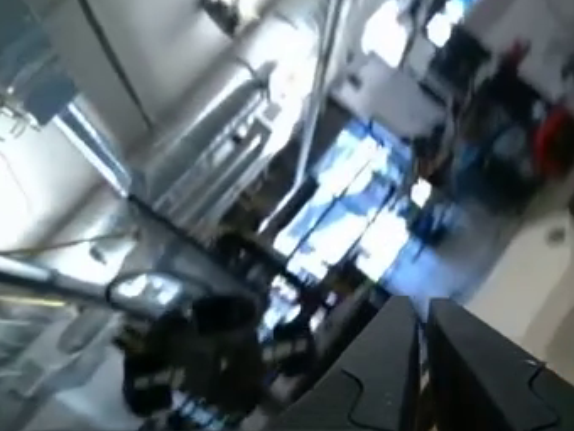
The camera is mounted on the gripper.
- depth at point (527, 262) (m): 0.6
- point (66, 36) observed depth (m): 2.9
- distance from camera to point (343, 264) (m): 4.1
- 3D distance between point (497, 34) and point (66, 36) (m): 2.6
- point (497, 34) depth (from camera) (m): 3.6
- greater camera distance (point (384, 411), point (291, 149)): point (291, 149)
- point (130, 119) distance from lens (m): 3.7
